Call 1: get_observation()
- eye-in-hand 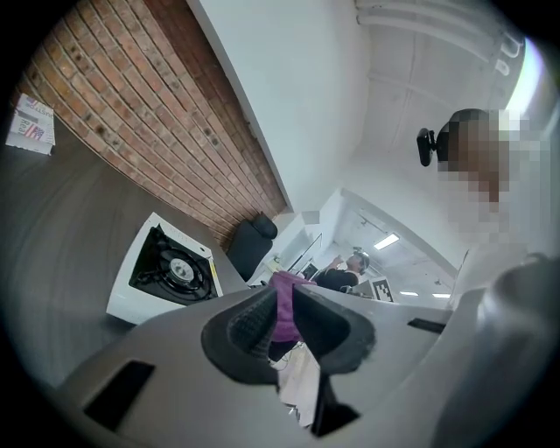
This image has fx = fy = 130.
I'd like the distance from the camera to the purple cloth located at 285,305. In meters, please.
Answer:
about 0.17 m
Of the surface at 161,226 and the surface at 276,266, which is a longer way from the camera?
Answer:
the surface at 276,266
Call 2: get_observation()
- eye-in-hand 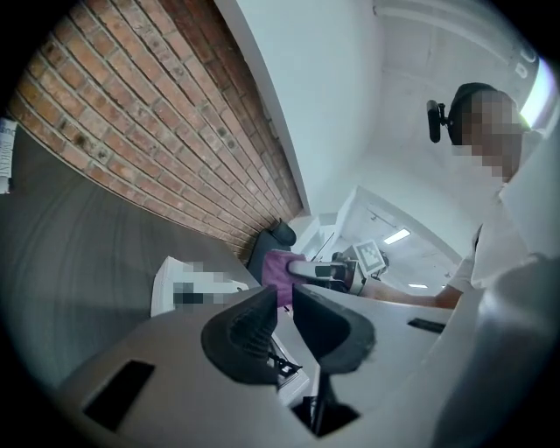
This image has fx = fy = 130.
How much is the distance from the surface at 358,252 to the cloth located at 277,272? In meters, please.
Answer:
about 0.15 m
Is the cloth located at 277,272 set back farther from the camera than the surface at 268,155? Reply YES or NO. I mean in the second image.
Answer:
NO
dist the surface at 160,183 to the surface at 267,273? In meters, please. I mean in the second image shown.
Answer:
about 0.53 m
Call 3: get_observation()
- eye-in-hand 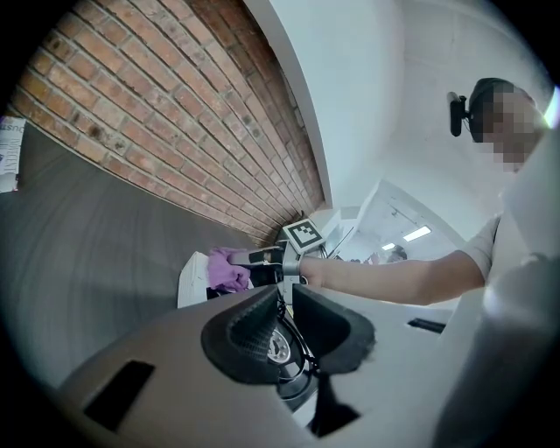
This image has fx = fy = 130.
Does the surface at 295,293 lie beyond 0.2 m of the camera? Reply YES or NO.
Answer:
NO
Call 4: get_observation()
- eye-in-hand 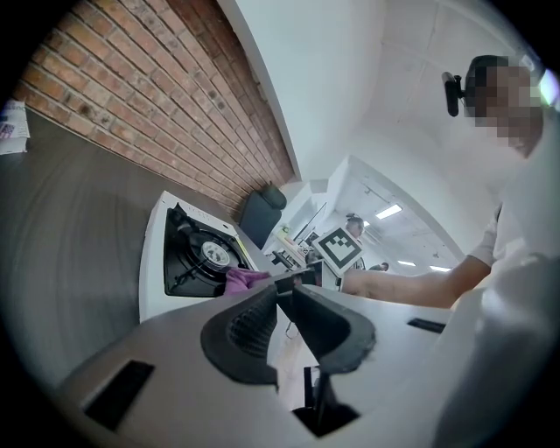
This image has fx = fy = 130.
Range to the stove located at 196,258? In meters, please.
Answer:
about 0.20 m
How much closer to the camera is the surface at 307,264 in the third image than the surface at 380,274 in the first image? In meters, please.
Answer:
3.98 m
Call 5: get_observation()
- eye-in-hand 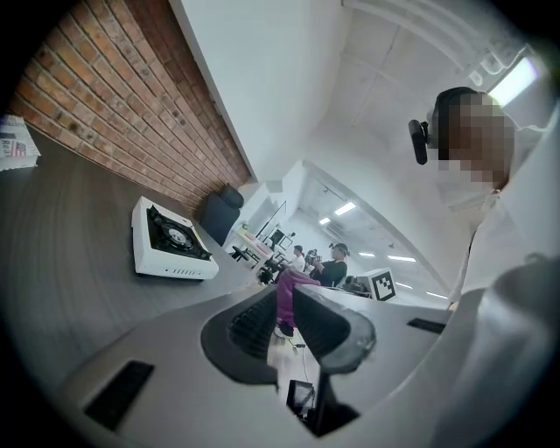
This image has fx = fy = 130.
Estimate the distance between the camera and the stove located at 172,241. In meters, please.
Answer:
about 0.33 m
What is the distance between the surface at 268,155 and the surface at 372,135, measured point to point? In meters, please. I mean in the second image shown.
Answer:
about 2.00 m
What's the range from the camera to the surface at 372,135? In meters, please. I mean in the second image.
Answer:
about 1.64 m
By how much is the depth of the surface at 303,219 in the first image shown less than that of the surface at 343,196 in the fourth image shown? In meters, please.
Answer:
2.84 m
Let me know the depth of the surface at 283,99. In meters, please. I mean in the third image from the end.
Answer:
about 0.47 m
